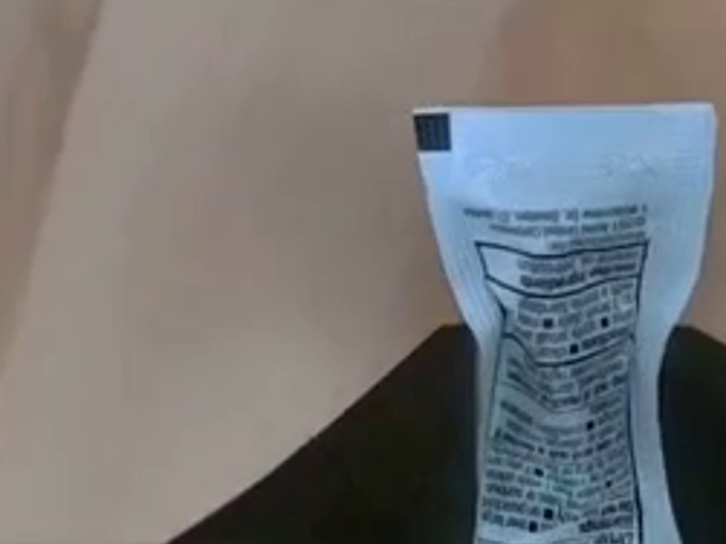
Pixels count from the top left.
point-to-point distance the small white packet at x=568, y=334–the surface at x=643, y=62:
1.5 inches
point-to-point distance the surface at x=571, y=542–the surface at x=47, y=30:
3.6 inches
point-to-point distance the surface at x=166, y=160–the surface at x=273, y=169:
0.6 inches
point-to-point distance the surface at x=143, y=230–the surface at x=472, y=30:
2.0 inches
measured depth of the small white packet at x=568, y=334:
4.0 inches
the surface at x=273, y=169 depth (from camera):
5.0 inches
the surface at x=571, y=542 depth (from camera):
4.4 inches
the surface at x=47, y=30 z distance from camera:
4.8 inches
